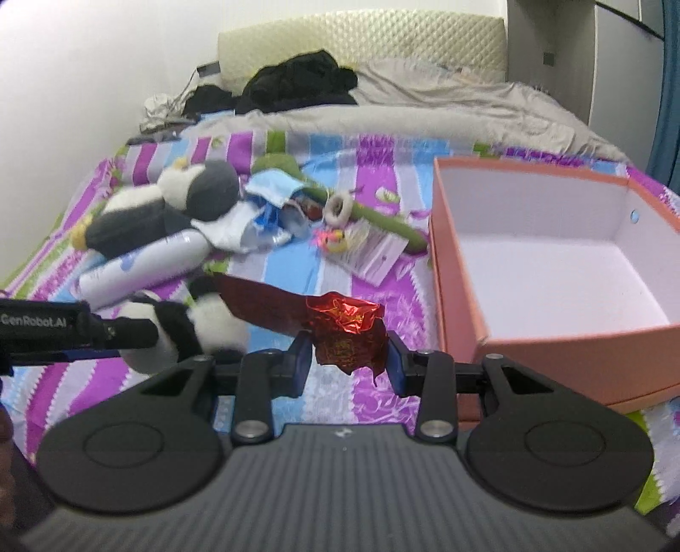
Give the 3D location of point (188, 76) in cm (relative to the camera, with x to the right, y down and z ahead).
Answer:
(-107.4, -126.7, 168.9)

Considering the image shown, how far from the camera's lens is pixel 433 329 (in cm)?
29.5

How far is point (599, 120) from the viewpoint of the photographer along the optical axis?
4.210 feet

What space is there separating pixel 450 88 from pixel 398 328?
93.8 cm

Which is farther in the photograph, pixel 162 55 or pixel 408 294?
pixel 162 55

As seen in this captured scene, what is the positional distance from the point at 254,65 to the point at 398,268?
1839mm

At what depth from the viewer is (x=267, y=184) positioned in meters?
0.475

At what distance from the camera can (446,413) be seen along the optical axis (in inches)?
2.40

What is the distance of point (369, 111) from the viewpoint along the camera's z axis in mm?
704

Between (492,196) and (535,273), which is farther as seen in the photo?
(492,196)

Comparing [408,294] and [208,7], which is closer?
[408,294]

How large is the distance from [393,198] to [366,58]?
1540mm

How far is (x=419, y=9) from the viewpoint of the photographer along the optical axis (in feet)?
4.658

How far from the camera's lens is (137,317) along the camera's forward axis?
0.171 meters

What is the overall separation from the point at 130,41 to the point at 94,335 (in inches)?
81.46

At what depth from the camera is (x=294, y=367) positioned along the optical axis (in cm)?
9.1

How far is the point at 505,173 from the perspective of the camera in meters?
0.375

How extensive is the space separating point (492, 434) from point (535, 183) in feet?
1.388

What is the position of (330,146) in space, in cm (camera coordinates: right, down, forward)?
(-3.3, -25.8, 67.0)

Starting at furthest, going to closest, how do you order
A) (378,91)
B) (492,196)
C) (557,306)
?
1. (378,91)
2. (492,196)
3. (557,306)

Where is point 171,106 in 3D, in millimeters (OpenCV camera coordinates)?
(-1028, -919, 1498)

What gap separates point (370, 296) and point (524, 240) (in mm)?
254

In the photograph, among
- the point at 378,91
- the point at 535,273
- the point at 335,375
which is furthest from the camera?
the point at 378,91
